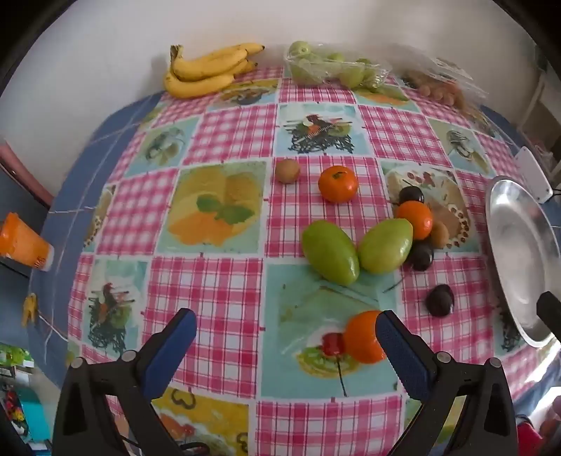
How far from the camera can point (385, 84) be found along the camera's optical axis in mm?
312

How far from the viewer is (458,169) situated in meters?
0.21

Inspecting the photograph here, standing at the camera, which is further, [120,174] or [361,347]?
[120,174]

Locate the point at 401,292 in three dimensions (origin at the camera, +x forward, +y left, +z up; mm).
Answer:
(169, -105, -40)

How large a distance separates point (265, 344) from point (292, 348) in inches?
0.86

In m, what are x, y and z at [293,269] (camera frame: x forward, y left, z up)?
(0.187, -0.008, -0.020)

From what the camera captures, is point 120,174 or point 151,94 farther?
point 151,94

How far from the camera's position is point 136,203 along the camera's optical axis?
0.783ft

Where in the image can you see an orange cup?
[23, 242]

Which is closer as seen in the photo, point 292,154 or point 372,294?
point 372,294

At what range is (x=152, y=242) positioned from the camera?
211 mm

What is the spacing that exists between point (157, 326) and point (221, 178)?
17.6 centimetres

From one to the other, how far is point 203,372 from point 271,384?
0.06 meters

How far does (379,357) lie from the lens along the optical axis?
126 millimetres

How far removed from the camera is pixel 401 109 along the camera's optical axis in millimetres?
266

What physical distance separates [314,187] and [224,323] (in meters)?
0.16

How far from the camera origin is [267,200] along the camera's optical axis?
21.7 cm

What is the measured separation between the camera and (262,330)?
0.17 m
